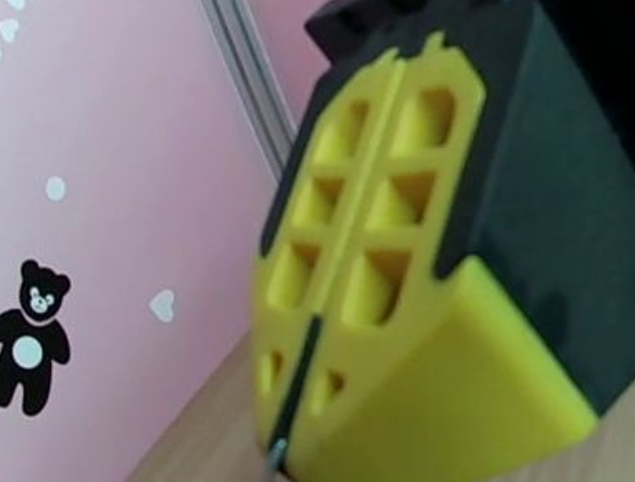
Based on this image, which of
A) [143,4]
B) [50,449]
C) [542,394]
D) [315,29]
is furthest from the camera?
[143,4]

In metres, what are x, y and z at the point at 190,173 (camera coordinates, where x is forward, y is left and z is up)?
(0.802, 0.149, 0.077)

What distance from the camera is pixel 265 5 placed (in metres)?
0.790

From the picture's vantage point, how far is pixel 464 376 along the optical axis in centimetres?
8.3

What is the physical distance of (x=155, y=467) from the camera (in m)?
0.701

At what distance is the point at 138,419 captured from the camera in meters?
0.731

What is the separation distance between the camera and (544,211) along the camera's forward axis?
0.084 meters

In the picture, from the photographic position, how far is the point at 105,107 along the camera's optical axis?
71.3 centimetres

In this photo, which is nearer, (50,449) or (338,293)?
(338,293)

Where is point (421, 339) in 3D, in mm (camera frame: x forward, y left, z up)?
(81, -12, -12)

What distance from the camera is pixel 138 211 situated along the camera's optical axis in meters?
0.747

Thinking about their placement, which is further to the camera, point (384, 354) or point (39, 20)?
point (39, 20)

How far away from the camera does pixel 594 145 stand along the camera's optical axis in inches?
3.50

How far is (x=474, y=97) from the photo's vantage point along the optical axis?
0.292 feet

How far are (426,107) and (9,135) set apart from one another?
623 mm

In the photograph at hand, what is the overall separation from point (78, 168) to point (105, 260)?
9.9 cm

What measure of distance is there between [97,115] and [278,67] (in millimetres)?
241

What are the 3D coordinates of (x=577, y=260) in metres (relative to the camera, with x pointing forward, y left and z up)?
(0.087, -0.034, -0.003)

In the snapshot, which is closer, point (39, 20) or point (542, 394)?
point (542, 394)

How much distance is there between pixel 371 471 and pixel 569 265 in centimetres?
3.8

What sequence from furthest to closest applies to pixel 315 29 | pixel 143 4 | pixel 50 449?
pixel 143 4 → pixel 50 449 → pixel 315 29

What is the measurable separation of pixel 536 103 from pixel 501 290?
24mm
